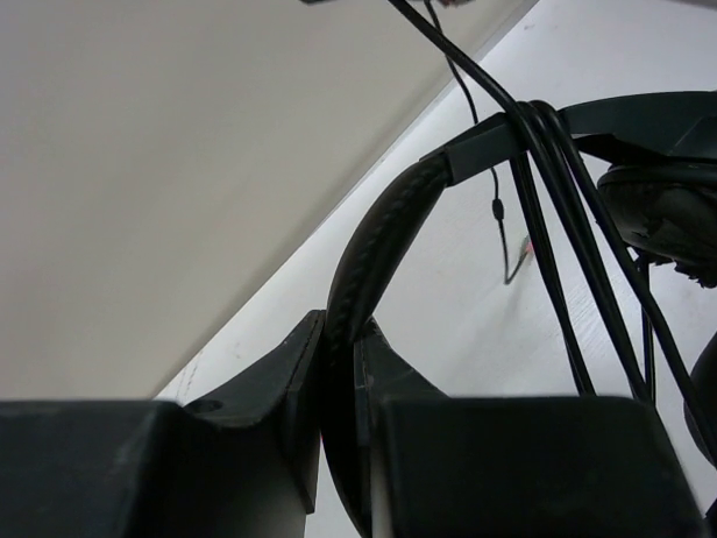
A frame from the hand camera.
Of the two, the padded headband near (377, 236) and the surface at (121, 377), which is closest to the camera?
Between the padded headband near (377, 236) and the surface at (121, 377), the lens is nearest to the padded headband near (377, 236).
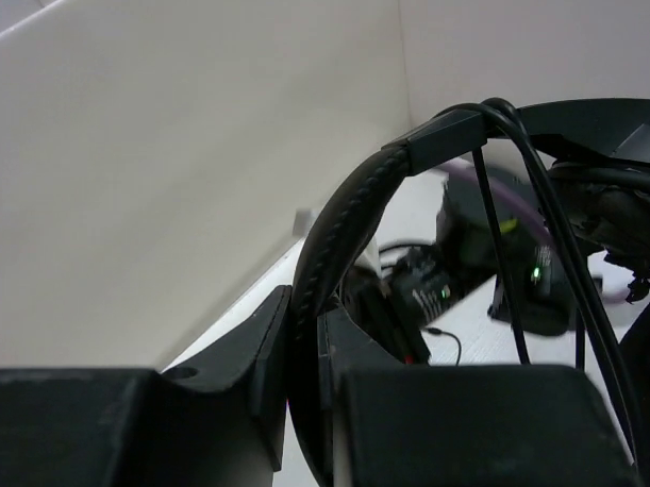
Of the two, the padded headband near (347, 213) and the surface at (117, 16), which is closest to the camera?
Between the padded headband near (347, 213) and the surface at (117, 16), the lens is nearest to the padded headband near (347, 213).
